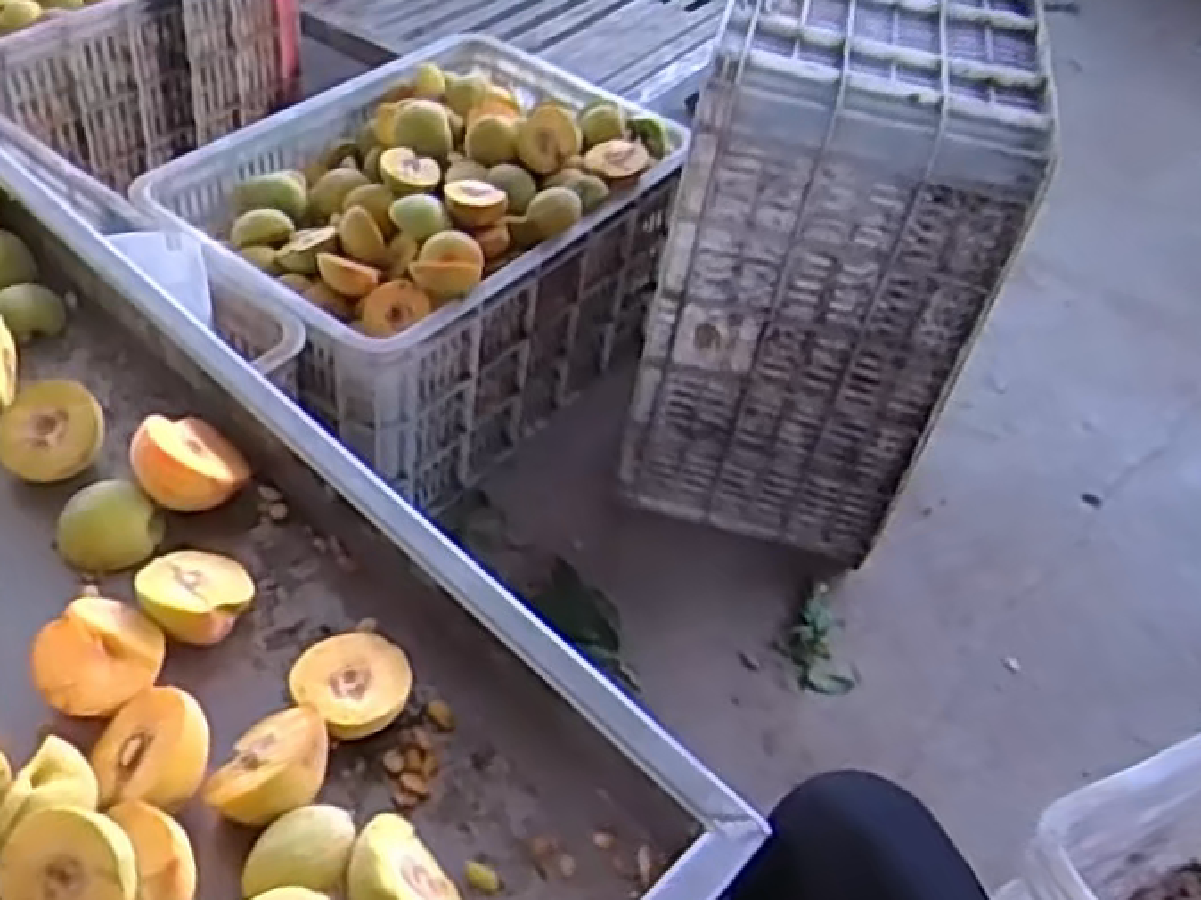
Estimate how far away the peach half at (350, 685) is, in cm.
60.7
